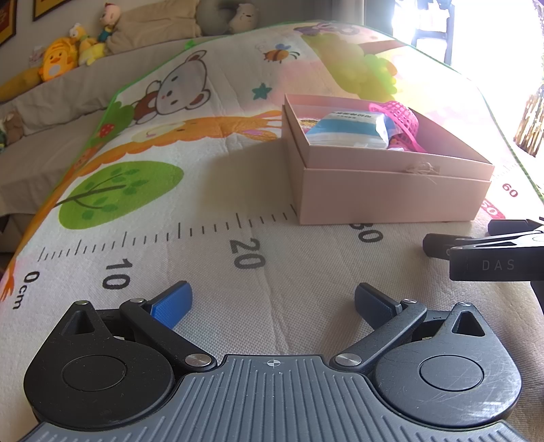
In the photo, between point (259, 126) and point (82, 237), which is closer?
point (82, 237)

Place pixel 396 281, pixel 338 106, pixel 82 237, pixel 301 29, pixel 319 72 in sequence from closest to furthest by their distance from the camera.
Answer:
pixel 396 281 → pixel 82 237 → pixel 338 106 → pixel 319 72 → pixel 301 29

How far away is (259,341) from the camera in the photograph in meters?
0.132

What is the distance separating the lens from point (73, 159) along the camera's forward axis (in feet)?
1.854

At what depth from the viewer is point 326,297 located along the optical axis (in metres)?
0.156

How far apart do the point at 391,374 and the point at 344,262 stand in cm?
13.1

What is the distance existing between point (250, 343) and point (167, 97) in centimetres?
68.2

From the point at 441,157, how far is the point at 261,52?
20.45 inches

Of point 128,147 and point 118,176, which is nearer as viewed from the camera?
point 118,176

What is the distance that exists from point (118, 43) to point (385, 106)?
1260mm

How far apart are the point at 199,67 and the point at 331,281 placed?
654 mm

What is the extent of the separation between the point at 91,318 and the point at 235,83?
23.26 inches

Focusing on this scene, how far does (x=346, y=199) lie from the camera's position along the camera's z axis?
19.4 cm

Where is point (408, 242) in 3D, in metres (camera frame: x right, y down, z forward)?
(0.115, 0.015, 0.195)

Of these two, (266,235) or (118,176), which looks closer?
(266,235)

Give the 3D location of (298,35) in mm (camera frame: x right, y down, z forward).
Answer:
(63, -474, 508)

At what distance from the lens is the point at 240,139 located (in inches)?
13.92

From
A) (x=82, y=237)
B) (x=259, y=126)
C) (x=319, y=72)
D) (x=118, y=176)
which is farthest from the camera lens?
(x=319, y=72)

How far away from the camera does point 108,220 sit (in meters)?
0.212

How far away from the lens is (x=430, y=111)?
41.2 cm

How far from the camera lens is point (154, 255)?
18.1 cm

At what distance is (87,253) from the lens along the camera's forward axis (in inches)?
6.97

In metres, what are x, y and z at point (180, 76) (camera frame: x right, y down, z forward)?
(-0.258, -0.413, 0.590)
